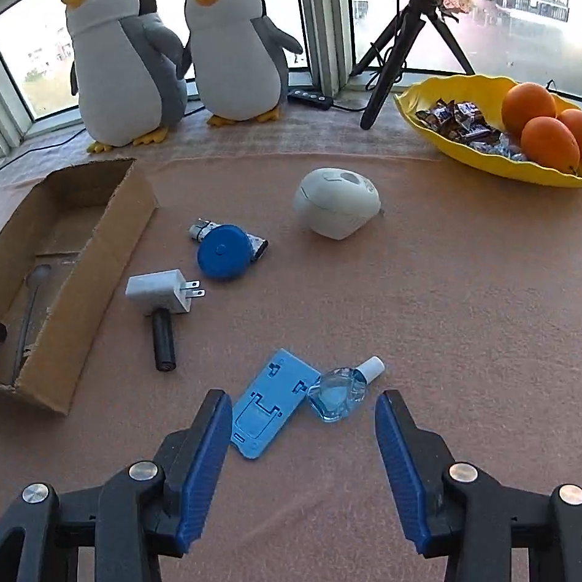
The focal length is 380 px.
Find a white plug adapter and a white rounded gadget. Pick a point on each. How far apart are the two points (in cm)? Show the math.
White plug adapter: pixel (159, 291), depth ≈ 28.2 cm
White rounded gadget: pixel (337, 209), depth ≈ 29.2 cm
Gap in the image plane ≈ 15.3 cm
Depth gap = 29.2 − 28.2 = 1.0 cm
Total distance = √(gap in the image plane² + depth gap²) = √(15.3² + 1.0²) = 15.3 cm
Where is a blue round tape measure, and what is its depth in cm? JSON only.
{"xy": [224, 251], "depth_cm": 31.5}
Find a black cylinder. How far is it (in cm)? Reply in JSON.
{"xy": [164, 338], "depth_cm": 28.1}
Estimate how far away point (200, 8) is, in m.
0.343
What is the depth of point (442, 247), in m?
0.312
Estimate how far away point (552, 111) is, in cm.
33.7
